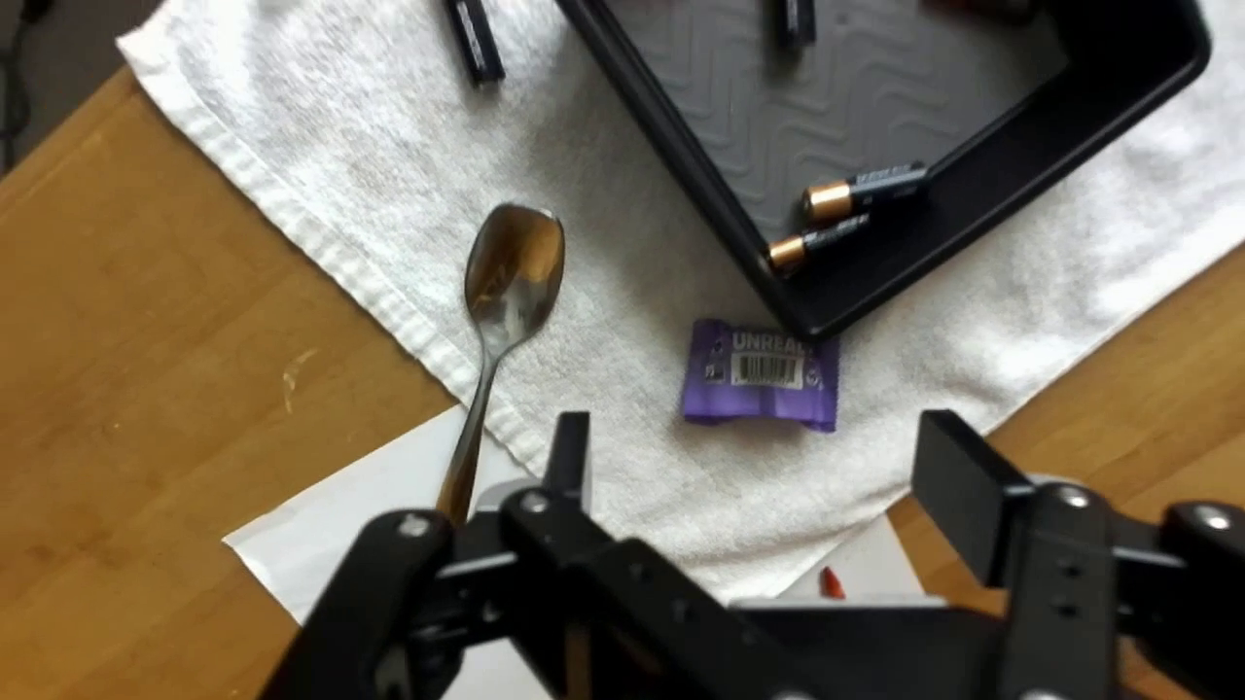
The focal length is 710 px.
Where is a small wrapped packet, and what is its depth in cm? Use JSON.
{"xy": [762, 393], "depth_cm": 31.7}
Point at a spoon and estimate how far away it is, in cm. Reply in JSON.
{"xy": [515, 282], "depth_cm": 29.0}
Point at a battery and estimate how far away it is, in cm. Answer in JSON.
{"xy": [476, 38], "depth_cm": 26.3}
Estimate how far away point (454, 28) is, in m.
0.27
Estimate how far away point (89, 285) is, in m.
0.30
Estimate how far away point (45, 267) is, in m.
0.30
